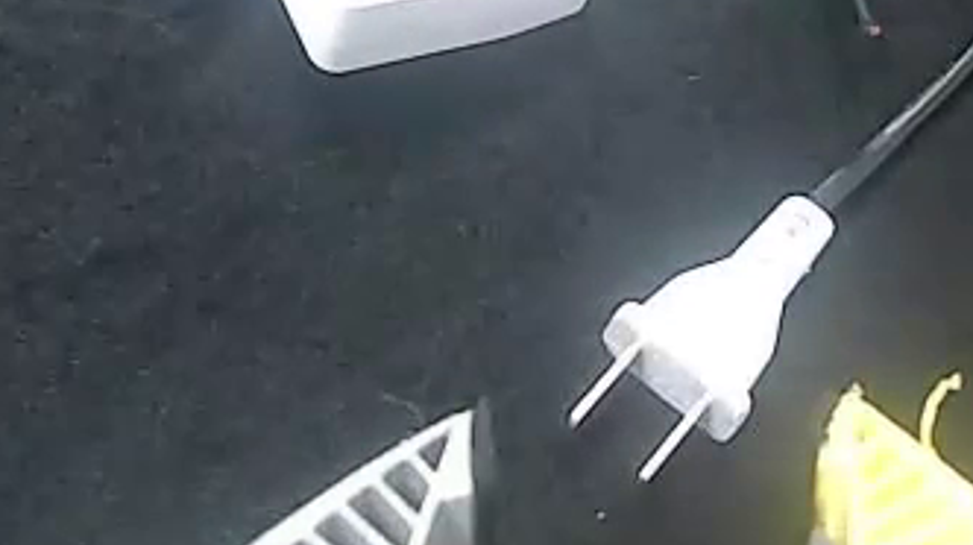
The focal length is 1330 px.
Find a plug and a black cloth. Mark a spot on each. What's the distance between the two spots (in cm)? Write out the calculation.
Plug: pixel (696, 344), depth ~ 19.1 cm
Black cloth: pixel (95, 273), depth ~ 19.2 cm
Gap in the image plane ~ 8.7 cm
Depth gap = 19.2 - 19.1 = 0.1 cm
Total distance = sqrt(gap in the image plane**2 + depth gap**2) = sqrt(8.7**2 + 0.1**2) = 8.7 cm
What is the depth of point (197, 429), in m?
0.18
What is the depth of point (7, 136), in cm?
19.8
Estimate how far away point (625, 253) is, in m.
0.21
